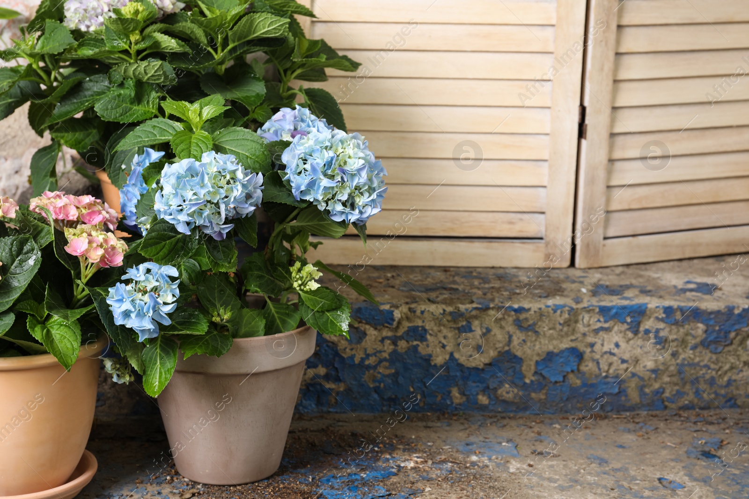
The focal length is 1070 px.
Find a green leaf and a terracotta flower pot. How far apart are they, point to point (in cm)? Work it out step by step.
Green leaf: at (150, 134), depth ≈ 138.7 cm
Terracotta flower pot: at (234, 407), depth ≈ 144.1 cm
Gap in the image plane ≈ 37.8 cm
Depth gap = 144.1 - 138.7 = 5.4 cm
Total distance = √(gap in the image plane² + depth gap²) = √(37.8² + 5.4²) = 38.2 cm
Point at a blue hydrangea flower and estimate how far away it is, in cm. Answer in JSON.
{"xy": [208, 194], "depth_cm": 129.0}
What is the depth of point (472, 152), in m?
1.843
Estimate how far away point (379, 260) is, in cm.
188.9
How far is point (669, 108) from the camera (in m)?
1.875
